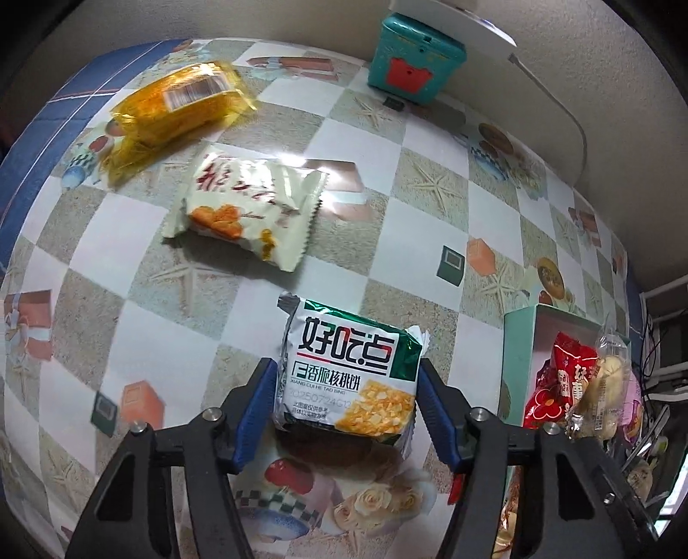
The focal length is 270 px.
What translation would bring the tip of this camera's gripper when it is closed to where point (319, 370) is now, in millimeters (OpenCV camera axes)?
(-9, -4, -25)

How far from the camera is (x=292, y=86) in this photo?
0.184m

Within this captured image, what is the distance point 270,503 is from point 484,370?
0.519 feet

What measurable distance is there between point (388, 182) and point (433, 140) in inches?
3.34

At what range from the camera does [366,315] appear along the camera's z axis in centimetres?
14.7

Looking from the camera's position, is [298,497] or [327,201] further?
[327,201]

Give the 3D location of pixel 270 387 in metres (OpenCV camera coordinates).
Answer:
(-0.030, 0.038, 0.101)

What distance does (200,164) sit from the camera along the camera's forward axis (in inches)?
4.89

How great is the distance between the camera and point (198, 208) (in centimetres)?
11.9

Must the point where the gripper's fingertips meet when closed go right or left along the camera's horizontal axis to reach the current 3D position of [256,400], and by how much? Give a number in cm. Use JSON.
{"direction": "left", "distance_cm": 3.0}

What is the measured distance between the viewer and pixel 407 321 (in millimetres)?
152

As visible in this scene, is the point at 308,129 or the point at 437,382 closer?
the point at 437,382

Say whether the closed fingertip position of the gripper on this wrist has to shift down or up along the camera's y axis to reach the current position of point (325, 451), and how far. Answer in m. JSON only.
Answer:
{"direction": "down", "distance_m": 0.049}

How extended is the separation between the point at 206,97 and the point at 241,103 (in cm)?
3.5

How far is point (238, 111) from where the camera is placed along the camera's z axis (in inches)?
6.38

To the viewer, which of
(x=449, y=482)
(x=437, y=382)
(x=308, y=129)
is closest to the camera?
(x=437, y=382)

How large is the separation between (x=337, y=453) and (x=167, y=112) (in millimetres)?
237

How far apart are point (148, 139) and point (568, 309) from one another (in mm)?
401

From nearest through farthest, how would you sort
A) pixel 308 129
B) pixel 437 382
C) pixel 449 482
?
pixel 437 382 < pixel 449 482 < pixel 308 129

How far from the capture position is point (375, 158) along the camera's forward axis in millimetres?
178

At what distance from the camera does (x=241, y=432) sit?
69 mm

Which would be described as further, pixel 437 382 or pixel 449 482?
pixel 449 482

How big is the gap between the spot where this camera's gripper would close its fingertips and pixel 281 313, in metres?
0.041

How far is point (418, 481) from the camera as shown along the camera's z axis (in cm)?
12.9

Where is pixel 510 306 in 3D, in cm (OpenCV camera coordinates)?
(13.0, 0.9, 17.5)

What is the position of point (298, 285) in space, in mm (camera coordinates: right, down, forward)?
(-24, -6, 142)

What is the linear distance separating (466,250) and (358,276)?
0.088 metres
